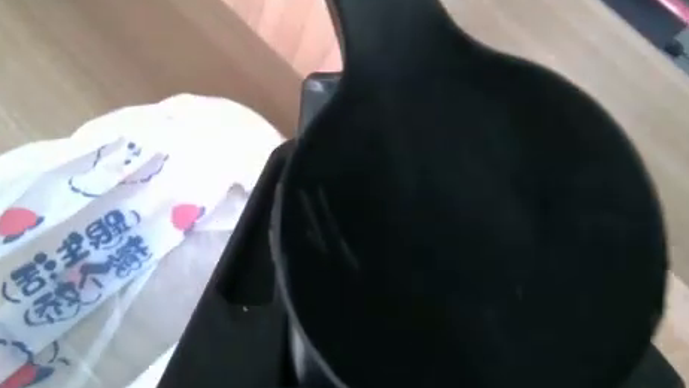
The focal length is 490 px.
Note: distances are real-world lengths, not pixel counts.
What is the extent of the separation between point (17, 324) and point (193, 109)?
0.665 feet

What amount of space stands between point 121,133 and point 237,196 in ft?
0.349

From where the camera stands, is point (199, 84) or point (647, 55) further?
point (199, 84)

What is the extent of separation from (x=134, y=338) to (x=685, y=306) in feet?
1.176

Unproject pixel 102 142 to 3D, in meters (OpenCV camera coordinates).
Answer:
(-0.193, -0.041, 0.382)

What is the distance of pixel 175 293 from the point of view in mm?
398

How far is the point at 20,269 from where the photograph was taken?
1.168ft

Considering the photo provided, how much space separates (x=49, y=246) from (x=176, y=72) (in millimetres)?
215

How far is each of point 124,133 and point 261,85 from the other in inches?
6.83

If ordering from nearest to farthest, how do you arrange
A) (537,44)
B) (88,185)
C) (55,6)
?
1. (537,44)
2. (88,185)
3. (55,6)

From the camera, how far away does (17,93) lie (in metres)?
0.433

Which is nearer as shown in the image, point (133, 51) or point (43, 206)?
point (43, 206)

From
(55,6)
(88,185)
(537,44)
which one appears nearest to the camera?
(537,44)

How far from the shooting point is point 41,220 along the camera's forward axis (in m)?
0.358

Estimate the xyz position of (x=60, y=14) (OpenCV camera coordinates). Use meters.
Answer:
(-0.288, -0.182, 0.481)

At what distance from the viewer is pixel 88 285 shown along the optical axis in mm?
381

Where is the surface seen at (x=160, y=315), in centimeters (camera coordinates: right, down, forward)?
(-14.7, 9.6, 38.7)

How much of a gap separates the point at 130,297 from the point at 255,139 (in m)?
0.163

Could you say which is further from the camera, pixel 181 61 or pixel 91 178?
pixel 181 61

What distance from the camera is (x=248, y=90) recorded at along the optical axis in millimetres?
511

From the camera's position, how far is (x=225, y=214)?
427mm

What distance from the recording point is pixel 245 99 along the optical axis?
0.505 meters

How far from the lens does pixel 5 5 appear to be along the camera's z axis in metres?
0.467
